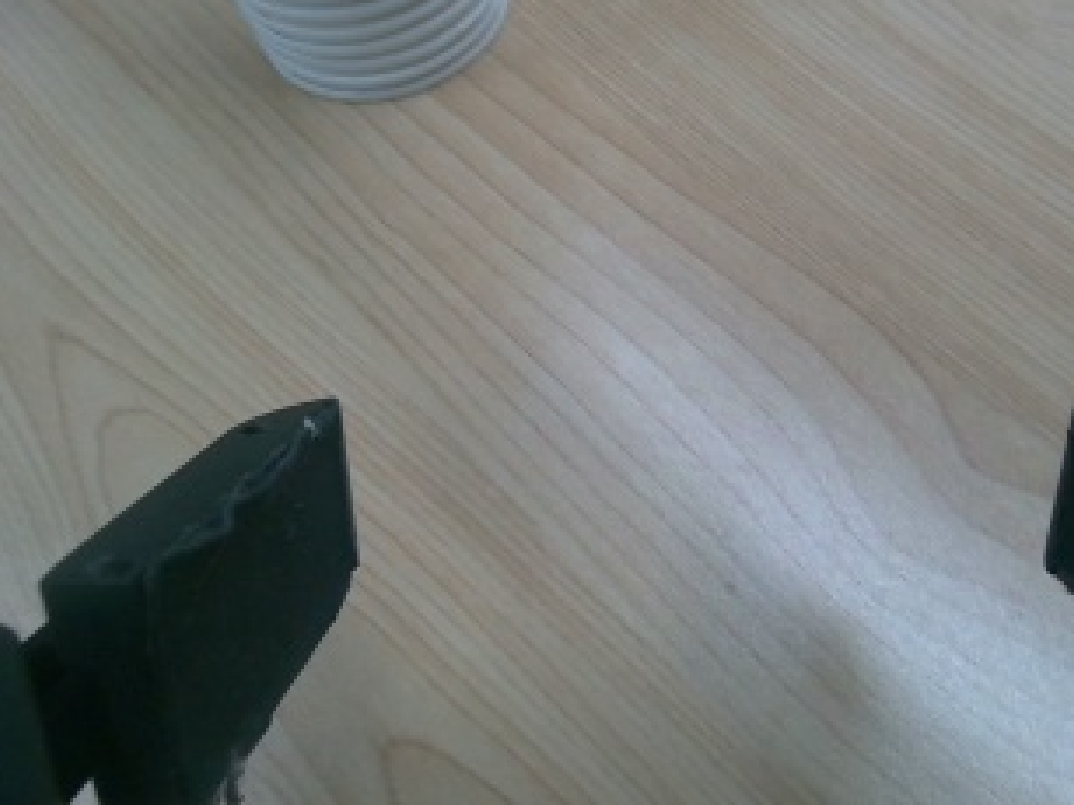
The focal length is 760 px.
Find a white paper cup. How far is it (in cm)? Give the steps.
Position in the image: (369, 29)
Endpoints: (257, 33), (495, 33)
Apparent size = 495 - 257 = 238 px
Actual size: about 6.1 cm
Distance from the camera = focal length * actual size / apparent size = 760 * 6.1 / 238 = 19.5 cm
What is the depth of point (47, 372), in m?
0.177
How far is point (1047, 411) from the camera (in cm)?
16.2
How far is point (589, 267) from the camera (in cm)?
18.2
